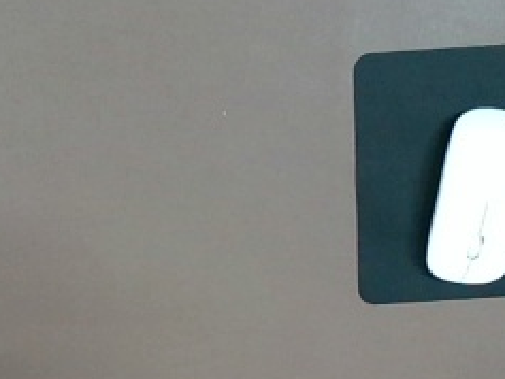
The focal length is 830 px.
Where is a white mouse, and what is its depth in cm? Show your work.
Position in the image: (484, 201)
Opposite edges: (467, 283), (502, 110)
Apparent size = √((502 − 467)² + (283 − 110)²) = 177 px
True size ≈ 11.1 cm
Depth = focal length × true size / apparent size = 830 × 11.1 / 177 = 52.1 cm
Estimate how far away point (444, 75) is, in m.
0.519
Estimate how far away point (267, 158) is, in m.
0.533
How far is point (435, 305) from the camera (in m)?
0.553
